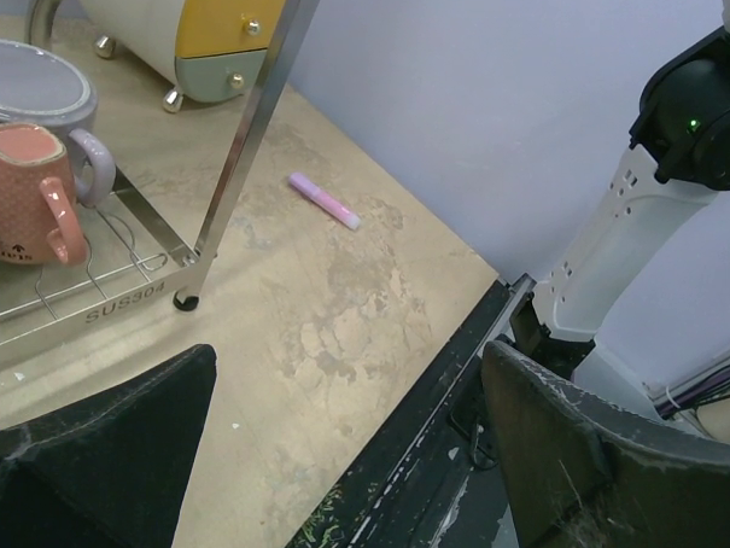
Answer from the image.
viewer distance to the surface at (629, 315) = 751 millimeters.
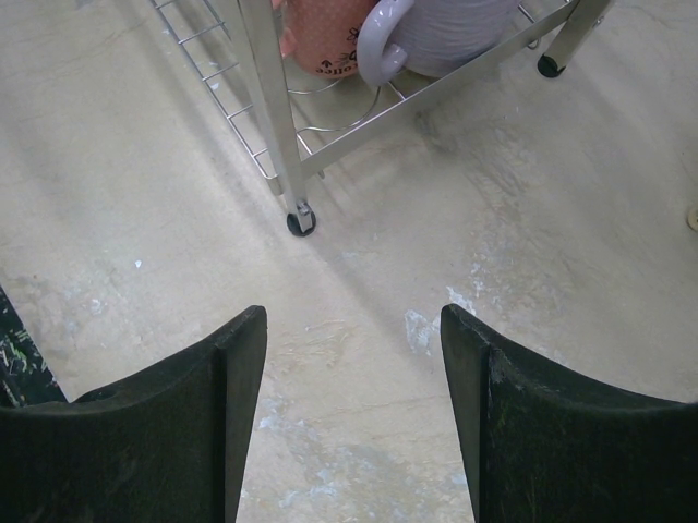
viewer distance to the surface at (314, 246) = 344 millimeters.
